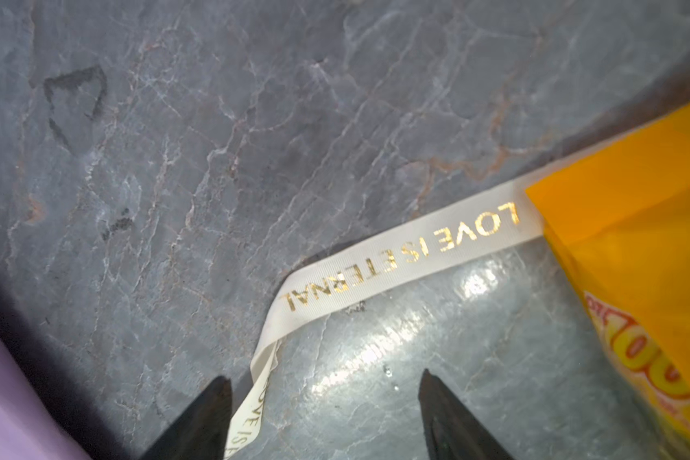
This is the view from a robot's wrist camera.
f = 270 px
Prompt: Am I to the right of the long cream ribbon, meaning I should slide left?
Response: No.

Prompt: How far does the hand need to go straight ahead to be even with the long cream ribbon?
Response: 4.5 cm.

